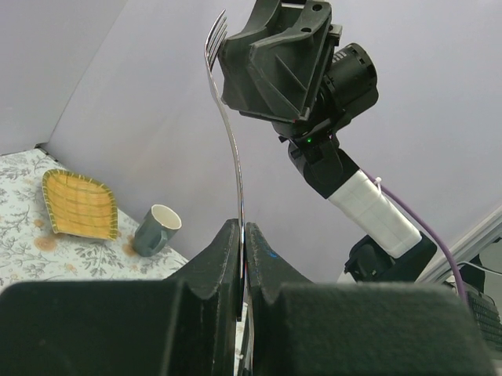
Question: For the mug, is its width over 10 cm? (Y/N)
Answer: N

Question: How long would the mug be if I held it up to a ruler? Reply in plain English.
Answer: Roughly 12.8 cm.

Question: dist the patterned plate seen at (81, 204) to the mug seen at (161, 223)? Reply in plain English.
Answer: It comes to 21.1 cm.

